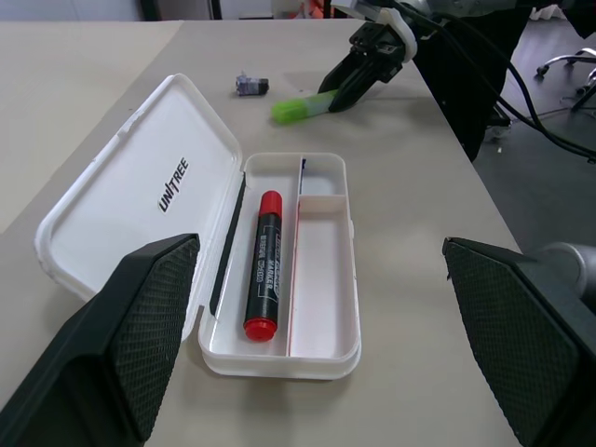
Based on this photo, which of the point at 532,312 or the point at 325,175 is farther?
the point at 325,175

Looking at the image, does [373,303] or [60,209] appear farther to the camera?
[373,303]

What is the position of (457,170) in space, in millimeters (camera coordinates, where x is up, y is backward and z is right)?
(46, -305, 135)

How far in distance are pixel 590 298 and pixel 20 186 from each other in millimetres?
438

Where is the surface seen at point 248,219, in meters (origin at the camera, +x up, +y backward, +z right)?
(0.004, -0.262, -0.034)

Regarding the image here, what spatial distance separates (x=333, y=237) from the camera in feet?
0.816

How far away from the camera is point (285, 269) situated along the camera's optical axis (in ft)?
0.758

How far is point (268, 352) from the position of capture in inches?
7.50

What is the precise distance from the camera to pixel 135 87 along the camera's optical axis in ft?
1.427

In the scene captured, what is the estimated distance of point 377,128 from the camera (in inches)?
14.12

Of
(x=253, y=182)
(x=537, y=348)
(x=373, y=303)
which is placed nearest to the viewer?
(x=537, y=348)

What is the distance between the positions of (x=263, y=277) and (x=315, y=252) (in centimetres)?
4.3

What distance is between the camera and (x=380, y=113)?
0.384m

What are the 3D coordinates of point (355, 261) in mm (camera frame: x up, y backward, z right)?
(-23, -234, 37)

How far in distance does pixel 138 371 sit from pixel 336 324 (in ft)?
0.482

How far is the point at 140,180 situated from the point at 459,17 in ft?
1.213

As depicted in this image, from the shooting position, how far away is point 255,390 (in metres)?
0.176

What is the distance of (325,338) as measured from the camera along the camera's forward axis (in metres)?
0.194

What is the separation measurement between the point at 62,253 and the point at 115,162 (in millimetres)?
56

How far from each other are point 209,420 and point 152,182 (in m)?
0.122

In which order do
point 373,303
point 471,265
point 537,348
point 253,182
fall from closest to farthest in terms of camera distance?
1. point 537,348
2. point 471,265
3. point 373,303
4. point 253,182

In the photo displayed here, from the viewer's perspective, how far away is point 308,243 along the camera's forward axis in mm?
246

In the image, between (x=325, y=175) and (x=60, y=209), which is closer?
(x=60, y=209)
